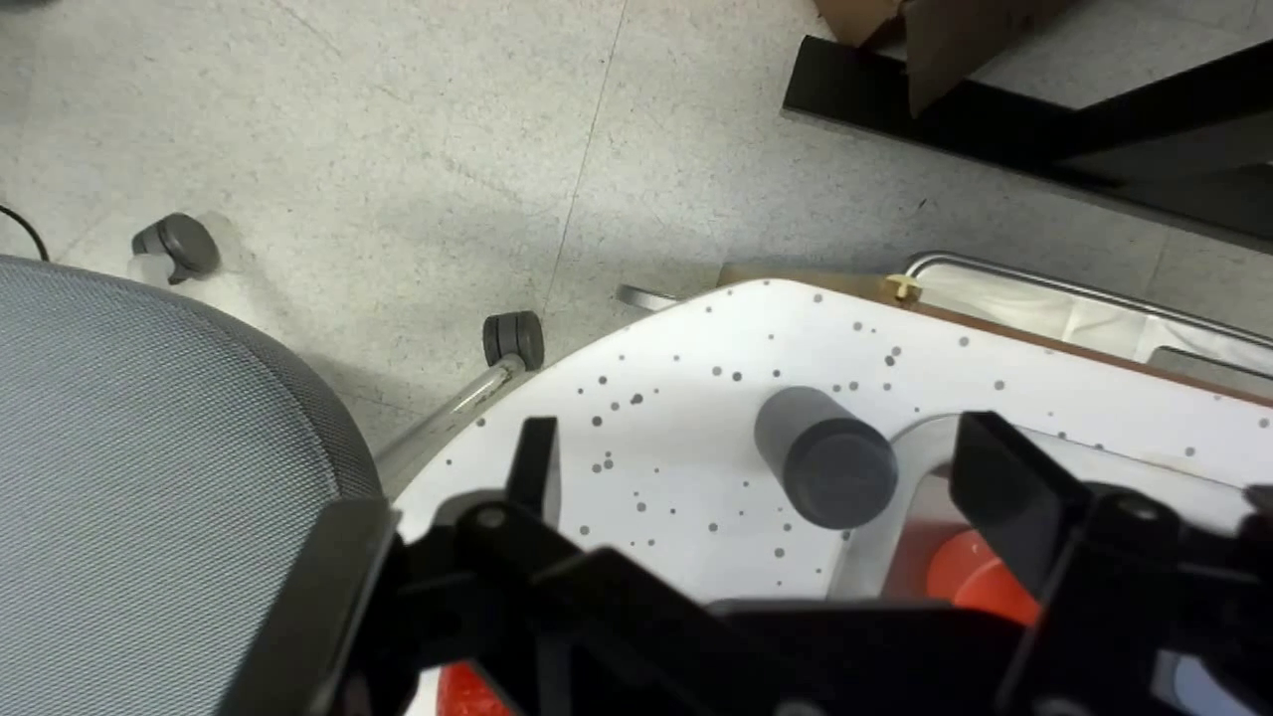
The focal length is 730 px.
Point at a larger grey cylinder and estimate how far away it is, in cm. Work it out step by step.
Location: (828, 455)
Edge pixels: (791, 502), (853, 416)
Span in the image = √((853 - 791)² + (502 - 416)²) = 106 px
True span ≈ 2.5 cm
Distance from the camera = focal length · true span / span in the image = 730 · 2.5 / 106 = 17.2 cm
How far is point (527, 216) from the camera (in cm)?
77.8
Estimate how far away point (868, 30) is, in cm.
66.8
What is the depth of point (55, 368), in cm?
34.2
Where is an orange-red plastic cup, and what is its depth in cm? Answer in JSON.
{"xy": [975, 583], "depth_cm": 26.0}
